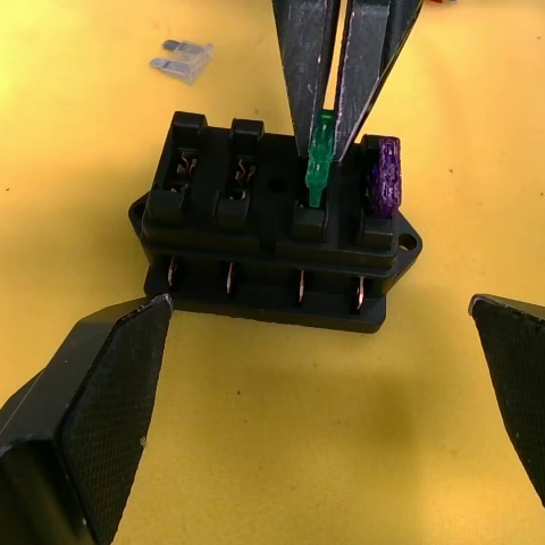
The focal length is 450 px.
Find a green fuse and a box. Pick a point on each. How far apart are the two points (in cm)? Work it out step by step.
Green fuse: pixel (317, 159), depth ≈ 10.1 cm
Box: pixel (277, 226), depth ≈ 10.6 cm
Gap in the image plane ≈ 1.7 cm
Depth gap = 10.6 − 10.1 = 0.5 cm
Total distance = √(gap in the image plane² + depth gap²) = √(1.7² + 0.5²) = 1.8 cm
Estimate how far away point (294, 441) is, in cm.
11.1
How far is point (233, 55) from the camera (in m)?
0.17
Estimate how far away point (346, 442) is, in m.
0.11
